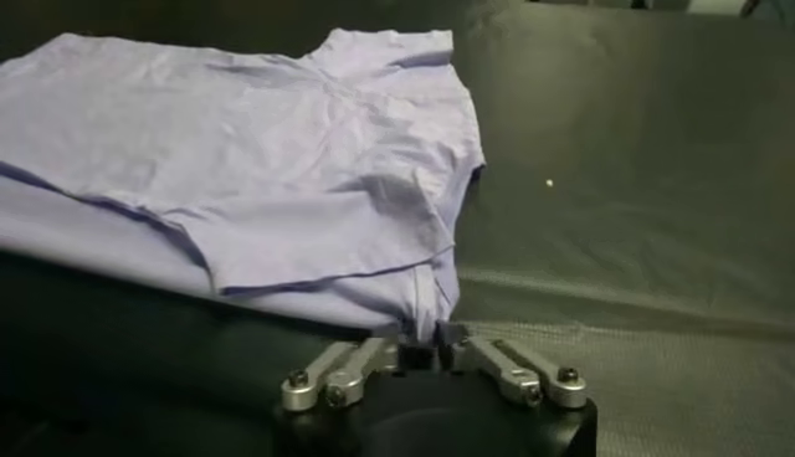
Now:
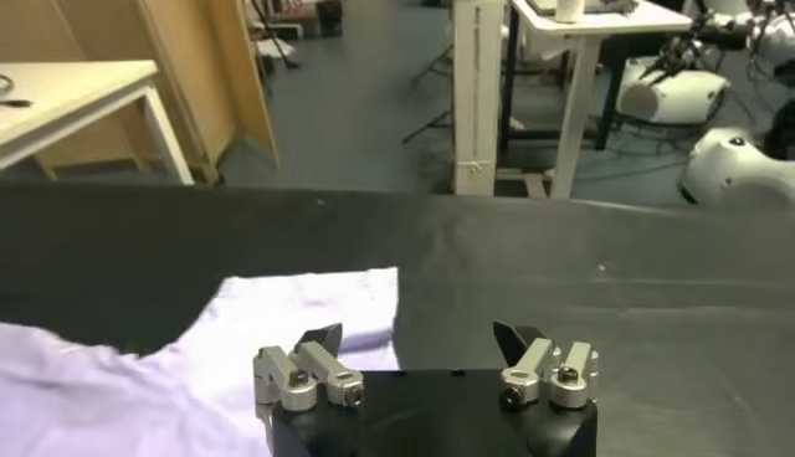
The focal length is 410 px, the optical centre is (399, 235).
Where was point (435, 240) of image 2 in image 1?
[481, 18]
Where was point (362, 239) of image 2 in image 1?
[427, 16]
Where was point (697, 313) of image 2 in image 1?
[655, 60]
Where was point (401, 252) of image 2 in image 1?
[456, 24]
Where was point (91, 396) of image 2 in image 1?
[265, 74]
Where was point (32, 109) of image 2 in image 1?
out of view
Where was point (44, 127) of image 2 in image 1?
out of view
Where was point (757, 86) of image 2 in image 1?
out of view
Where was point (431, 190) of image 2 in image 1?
hidden
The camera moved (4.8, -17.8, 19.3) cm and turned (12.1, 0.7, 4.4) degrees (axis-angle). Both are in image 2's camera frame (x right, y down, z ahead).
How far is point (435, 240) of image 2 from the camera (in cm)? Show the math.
Same point in image 1: (481, 18)
Lens distortion: small
Without the rotation = (481, 18) rotated by (-12.1, -0.7, -4.4) degrees = (457, 114)
Shift in y = 114 - 240 = -126 px
Pixels from centre = 114 - 235 = -121 px
Depth = (focal length * move down - pixels from centre * move ahead) / shift = (410 * (-17.8) - (-121) * 19.3) / (-126) = (-7298 - (-2335.3)) / (-126) = -4962.7 / (-126) = 39.4 cm
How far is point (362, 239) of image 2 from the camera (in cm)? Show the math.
Same point in image 1: (427, 16)
Lens distortion: small
Without the rotation = (427, 16) rotated by (-12.1, -0.7, -4.4) degrees = (408, 116)
Shift in y = 116 - 239 = -123 px
Pixels from centre = 116 - 235 = -119 px
Depth = (focal length * move down - pixels from centre * move ahead) / shift = (410 * (-17.8) - (-119) * 19.3) / (-123) = (-7298 - (-2296.7)) / (-123) = -5001.3 / (-123) = 40.7 cm
